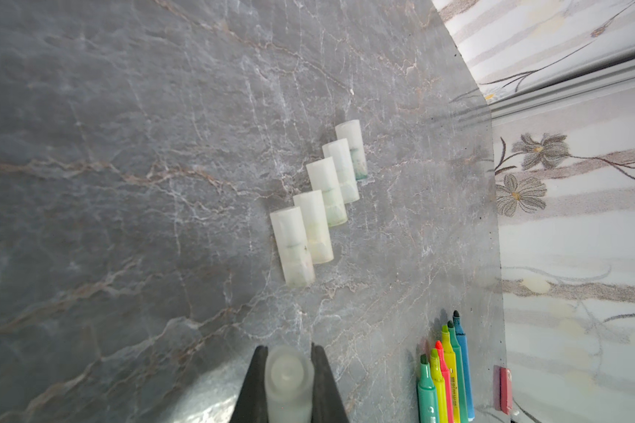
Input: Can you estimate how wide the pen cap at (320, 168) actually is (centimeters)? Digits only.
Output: 1.5
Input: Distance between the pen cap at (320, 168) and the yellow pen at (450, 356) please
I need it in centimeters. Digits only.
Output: 25.1
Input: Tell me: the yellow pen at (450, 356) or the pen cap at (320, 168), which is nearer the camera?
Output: pen cap
